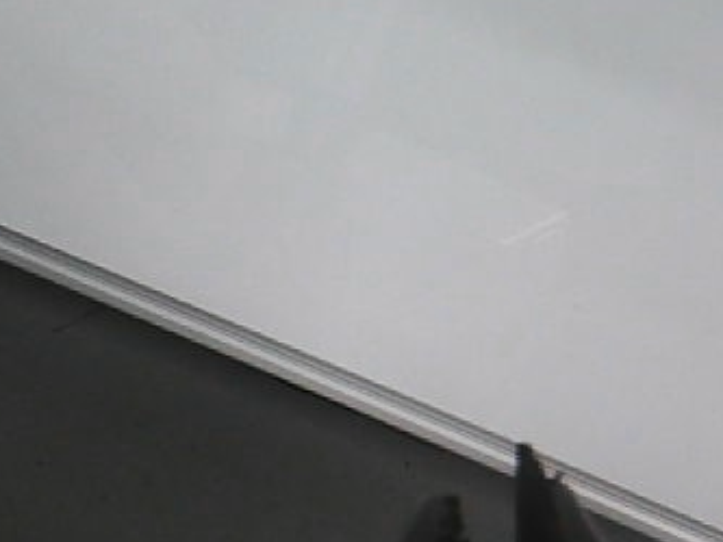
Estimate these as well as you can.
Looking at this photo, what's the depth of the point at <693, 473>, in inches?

16.9 in.

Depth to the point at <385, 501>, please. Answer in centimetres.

115.0 cm.

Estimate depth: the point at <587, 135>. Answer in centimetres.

37.7 cm.

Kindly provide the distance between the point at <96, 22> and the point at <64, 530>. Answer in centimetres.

82.9 cm.

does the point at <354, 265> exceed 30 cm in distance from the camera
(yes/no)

Yes.

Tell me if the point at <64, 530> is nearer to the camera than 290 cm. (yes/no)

Yes.

